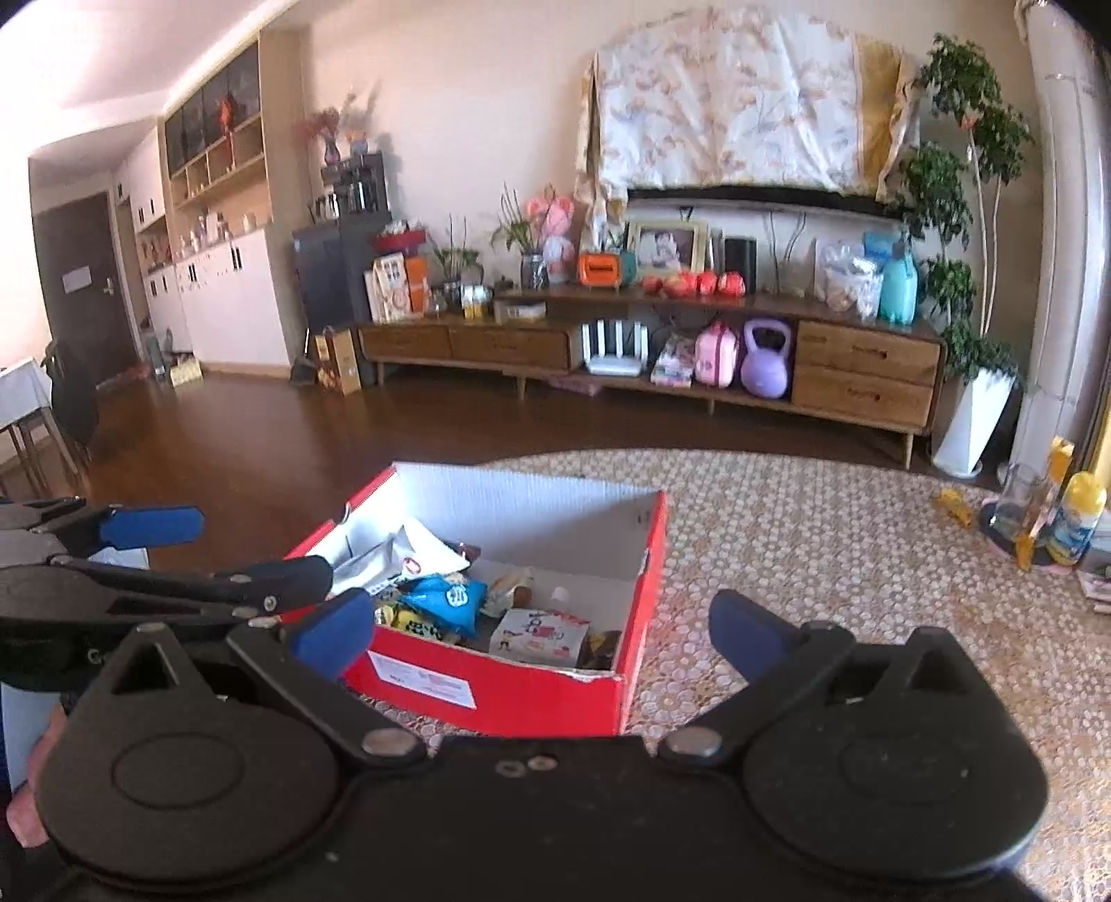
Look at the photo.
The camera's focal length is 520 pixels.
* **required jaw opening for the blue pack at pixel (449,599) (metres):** 0.06
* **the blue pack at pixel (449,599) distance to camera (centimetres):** 39
